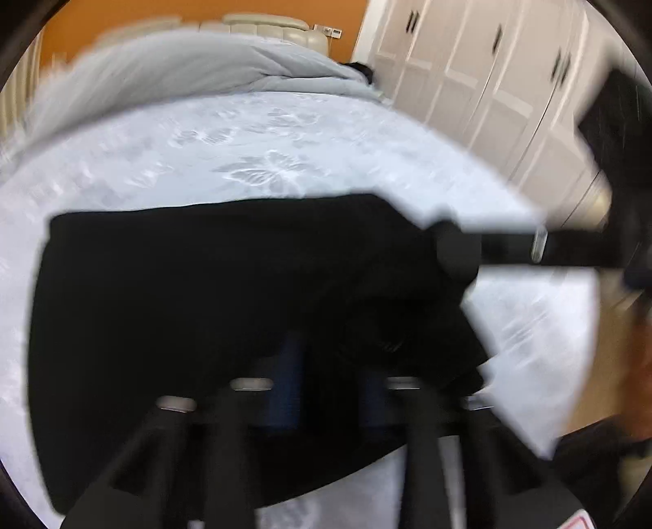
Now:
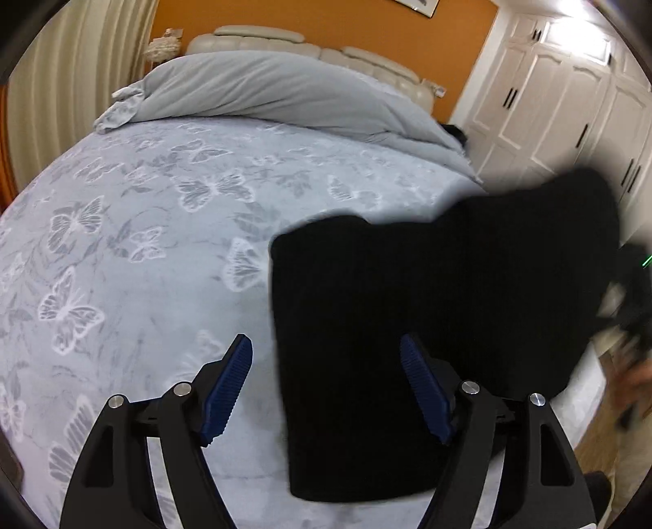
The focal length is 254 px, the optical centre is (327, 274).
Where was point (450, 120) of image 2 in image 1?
[353, 58]
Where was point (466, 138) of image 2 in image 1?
[373, 71]
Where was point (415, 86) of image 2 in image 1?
[306, 32]
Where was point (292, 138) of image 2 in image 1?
[156, 112]
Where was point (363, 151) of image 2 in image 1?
[236, 100]
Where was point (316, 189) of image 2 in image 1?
[159, 146]
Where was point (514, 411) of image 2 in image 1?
on the gripper
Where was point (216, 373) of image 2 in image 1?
on the gripper
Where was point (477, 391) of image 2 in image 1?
on the gripper
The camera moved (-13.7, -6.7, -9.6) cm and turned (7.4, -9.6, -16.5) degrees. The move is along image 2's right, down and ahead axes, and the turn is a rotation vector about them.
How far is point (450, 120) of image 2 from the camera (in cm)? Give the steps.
Match in image 1: (353, 58)
Lens distortion: too large to triangulate
Depth ≈ 182.1 cm
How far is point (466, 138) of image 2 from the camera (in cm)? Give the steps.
Match in image 1: (373, 71)
Lens distortion: too large to triangulate
Depth ≈ 172.3 cm
